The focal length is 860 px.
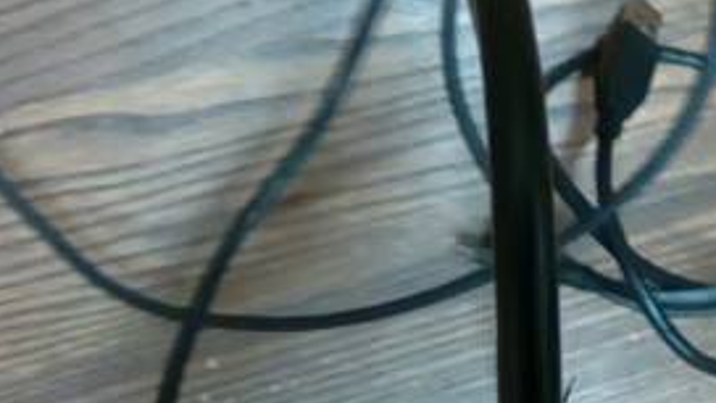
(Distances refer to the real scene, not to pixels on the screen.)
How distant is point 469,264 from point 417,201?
0.084 ft

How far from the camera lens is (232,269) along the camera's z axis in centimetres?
26.5

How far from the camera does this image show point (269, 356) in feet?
0.879

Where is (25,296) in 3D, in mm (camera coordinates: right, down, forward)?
(-91, 26, 267)

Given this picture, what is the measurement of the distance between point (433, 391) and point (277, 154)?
86 millimetres

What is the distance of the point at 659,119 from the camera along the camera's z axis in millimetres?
259

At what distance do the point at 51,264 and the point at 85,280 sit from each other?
0.010 m

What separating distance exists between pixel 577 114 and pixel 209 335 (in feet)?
0.422

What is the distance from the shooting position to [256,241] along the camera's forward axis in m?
0.264

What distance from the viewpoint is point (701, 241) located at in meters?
0.262

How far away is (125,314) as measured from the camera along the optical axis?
267mm

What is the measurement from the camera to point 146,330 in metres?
0.267

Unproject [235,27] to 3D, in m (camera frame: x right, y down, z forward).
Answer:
(-0.034, -0.050, 0.258)

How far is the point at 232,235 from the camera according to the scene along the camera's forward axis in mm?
263

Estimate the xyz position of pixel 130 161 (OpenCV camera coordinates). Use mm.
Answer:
(-63, -12, 262)

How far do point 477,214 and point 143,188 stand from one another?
0.097m

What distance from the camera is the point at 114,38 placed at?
0.259 metres

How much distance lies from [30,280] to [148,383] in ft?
0.144
